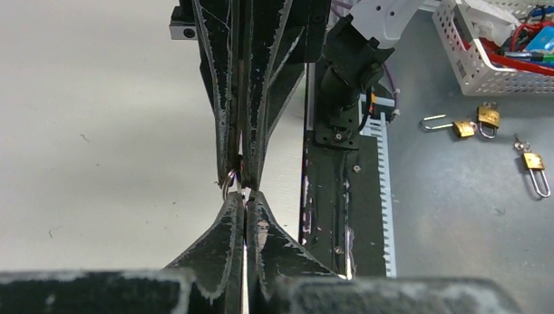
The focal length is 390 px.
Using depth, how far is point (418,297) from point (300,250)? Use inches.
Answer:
2.3in
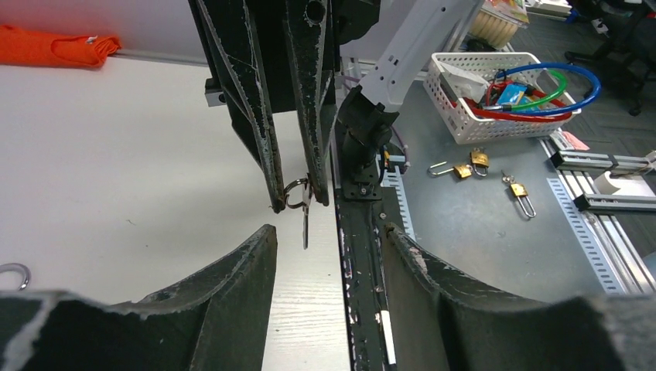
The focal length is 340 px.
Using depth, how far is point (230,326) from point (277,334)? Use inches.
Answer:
15.7in
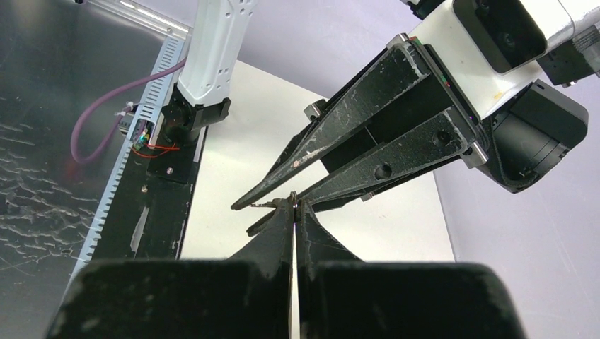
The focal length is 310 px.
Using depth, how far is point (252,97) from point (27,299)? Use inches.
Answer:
21.1in
